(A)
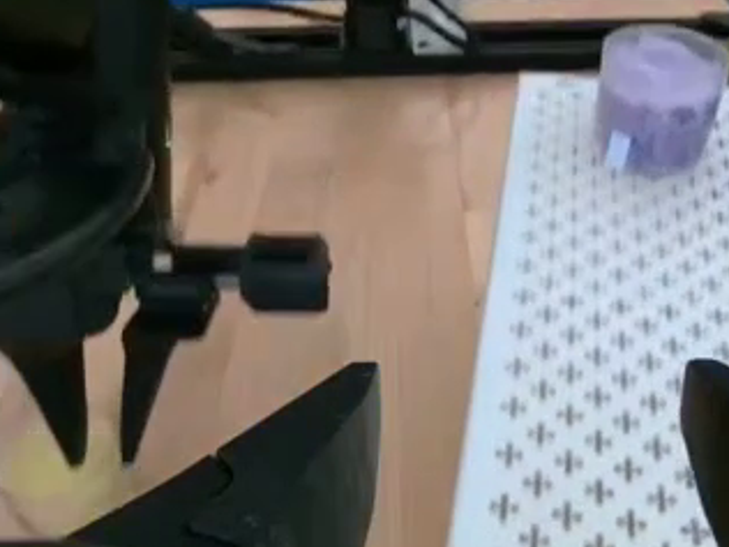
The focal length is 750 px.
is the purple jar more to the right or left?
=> Right
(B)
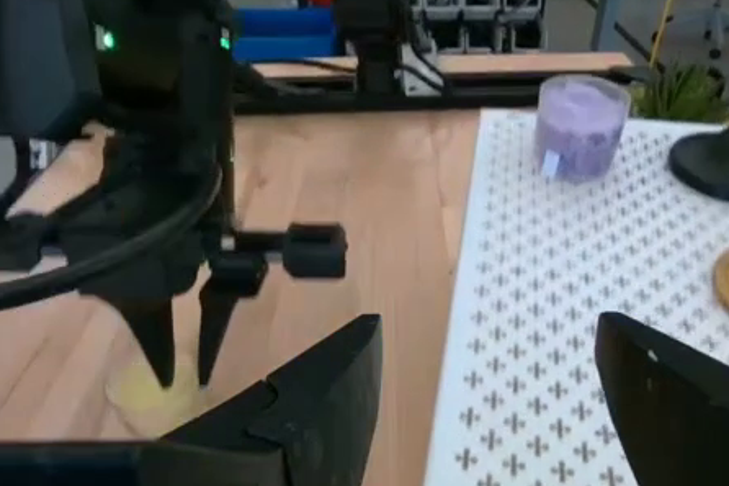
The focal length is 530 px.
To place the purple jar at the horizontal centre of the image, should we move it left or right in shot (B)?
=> Left
